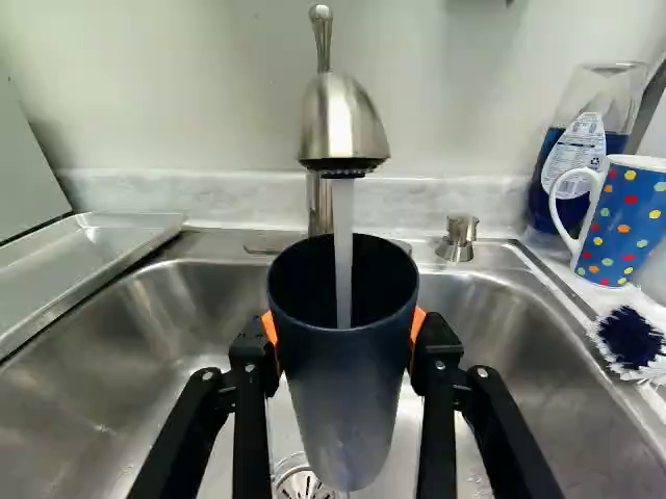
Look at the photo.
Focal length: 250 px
- From this vantage point, how far off is the shallow rectangular metal tray at column 83, row 261? Round it. Say it as you would aloud.
- fourteen inches
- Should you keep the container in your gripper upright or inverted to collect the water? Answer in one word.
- Upright
- Based on this photo, what's the distance between the shallow rectangular metal tray at column 83, row 261 and the blue dotted cylindrical mug at column 625, row 224? Round it. Say it as you would aloud.
- twenty-seven inches
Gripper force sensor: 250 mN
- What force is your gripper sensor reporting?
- My gripper force sensor is reporting 250 mN.
- How much distance separates the camera from the point at column 135, row 343? Round it. Say it as you would aloud.
- thirteen inches
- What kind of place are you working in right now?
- I'm working at a stainless steel sink with a running faucet.
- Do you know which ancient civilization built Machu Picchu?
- The Inca
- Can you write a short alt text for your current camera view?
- A robotic gripper holds a dark tumbler under a running faucet above a metal sink.
